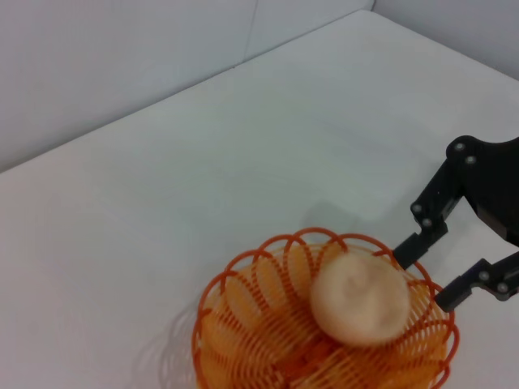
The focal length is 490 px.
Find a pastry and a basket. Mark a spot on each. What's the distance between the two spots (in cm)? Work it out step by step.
Pastry: pixel (361, 297), depth ≈ 30.7 cm
Basket: pixel (244, 323), depth ≈ 32.3 cm
Difference across the image ≈ 7.6 cm
Depth difference = 32.3 - 30.7 = 1.6 cm
Total distance = √(difference across the image² + depth difference²) = √(7.6² + 1.6²) = 7.8 cm
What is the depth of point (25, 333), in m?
0.295
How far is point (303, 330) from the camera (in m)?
0.331
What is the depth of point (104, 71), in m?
0.417
